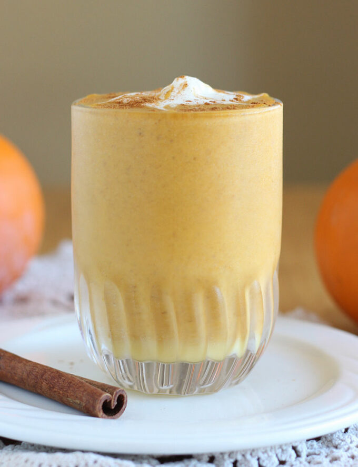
The z-distance from the camera to the ribbed glass tumbler near [177, 244] is 337 mm.
The spot at pixel [334, 275] lies at a distance from the ribbed glass tumbler near [177, 244] of about 142 mm.
The image puts the spot at pixel [334, 275] at a depth of 460 mm.
The real-world distance between the spot at pixel [124, 260] and the spot at pixel [100, 247] is approximately 10 mm.
